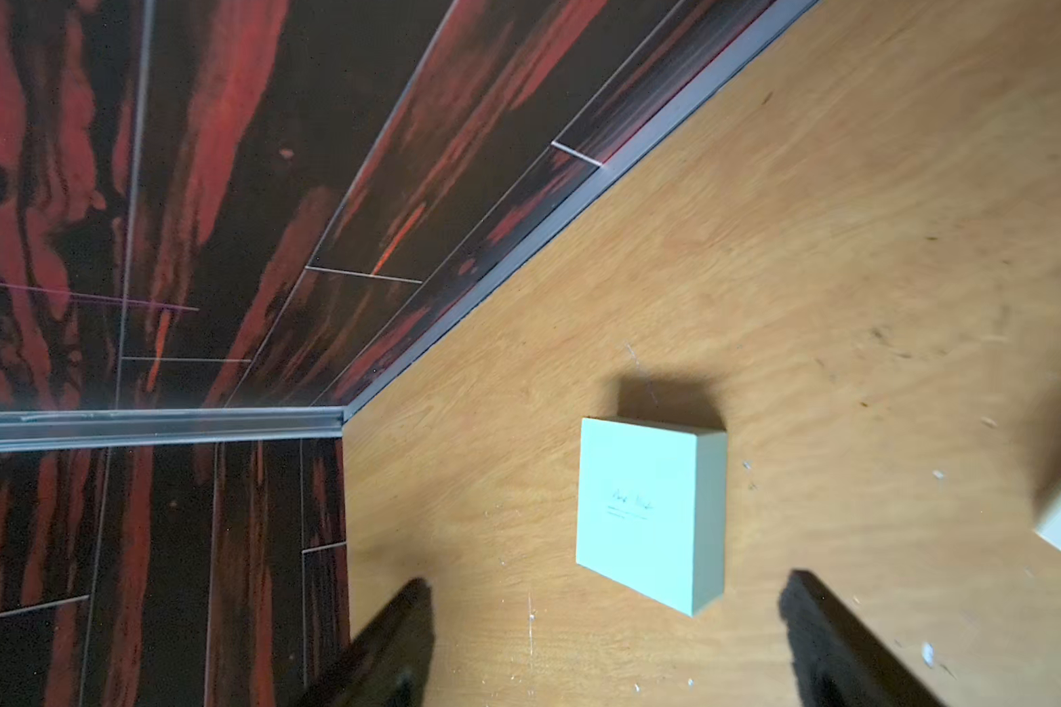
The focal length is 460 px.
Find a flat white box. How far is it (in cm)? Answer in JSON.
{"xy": [651, 514], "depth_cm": 26.7}
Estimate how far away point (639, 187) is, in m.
0.346
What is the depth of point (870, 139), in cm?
23.7
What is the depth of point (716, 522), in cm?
26.5
